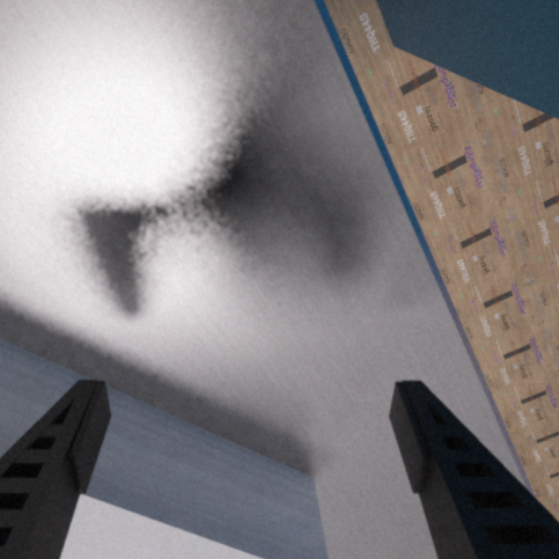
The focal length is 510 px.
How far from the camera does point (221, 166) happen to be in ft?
0.377

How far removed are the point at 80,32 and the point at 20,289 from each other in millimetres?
63

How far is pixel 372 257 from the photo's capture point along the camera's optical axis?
13.1 cm

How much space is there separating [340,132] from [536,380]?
1384 millimetres

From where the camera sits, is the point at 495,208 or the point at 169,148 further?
the point at 495,208

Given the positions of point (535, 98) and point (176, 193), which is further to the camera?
point (535, 98)

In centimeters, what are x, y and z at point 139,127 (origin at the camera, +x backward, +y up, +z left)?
(-10.9, 3.2, 3.0)

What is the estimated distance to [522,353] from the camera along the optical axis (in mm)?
1261

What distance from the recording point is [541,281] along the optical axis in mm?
1156

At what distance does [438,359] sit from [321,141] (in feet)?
0.244

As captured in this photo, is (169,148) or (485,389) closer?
(169,148)

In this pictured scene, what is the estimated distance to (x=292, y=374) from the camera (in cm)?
14.8

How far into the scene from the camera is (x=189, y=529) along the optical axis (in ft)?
0.413

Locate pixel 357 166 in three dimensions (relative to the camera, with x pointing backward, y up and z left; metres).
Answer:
(-0.118, 0.026, -0.018)

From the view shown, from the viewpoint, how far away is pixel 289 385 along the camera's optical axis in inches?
5.93

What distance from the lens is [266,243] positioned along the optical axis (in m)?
0.126

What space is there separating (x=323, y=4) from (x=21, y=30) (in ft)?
0.192
